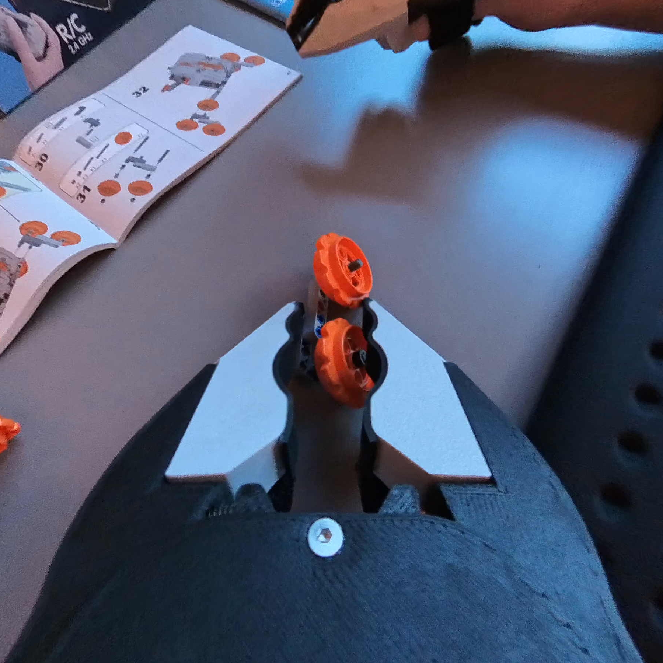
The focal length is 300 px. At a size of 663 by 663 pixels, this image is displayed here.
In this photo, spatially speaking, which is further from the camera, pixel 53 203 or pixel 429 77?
pixel 429 77

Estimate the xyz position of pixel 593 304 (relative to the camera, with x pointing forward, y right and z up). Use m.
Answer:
(0.142, 0.127, 0.013)

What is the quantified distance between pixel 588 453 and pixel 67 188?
1.062 feet

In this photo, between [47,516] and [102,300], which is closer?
[47,516]

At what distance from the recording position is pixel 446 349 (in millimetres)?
151

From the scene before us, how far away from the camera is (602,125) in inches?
7.47

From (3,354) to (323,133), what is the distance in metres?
0.24

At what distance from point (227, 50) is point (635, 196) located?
12.06 inches

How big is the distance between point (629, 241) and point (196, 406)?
0.680ft

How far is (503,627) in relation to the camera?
0.04 meters

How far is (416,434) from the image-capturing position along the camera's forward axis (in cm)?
7.1

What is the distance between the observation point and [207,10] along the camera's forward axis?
265 mm

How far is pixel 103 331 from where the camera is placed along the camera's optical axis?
0.555 ft

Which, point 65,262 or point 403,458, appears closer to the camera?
point 403,458

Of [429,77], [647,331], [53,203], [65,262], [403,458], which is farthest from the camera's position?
[429,77]

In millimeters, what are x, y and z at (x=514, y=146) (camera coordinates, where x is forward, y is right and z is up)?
(190, 118, 119)

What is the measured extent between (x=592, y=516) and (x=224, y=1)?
1.444 feet

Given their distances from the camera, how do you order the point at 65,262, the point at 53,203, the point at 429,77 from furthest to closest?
1. the point at 429,77
2. the point at 53,203
3. the point at 65,262

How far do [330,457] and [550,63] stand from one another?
306 millimetres

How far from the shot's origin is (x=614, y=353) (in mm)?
126

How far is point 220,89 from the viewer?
228mm

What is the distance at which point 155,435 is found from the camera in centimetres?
7.3

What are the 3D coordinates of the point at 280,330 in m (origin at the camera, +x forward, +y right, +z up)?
(0.111, -0.019, 0.000)
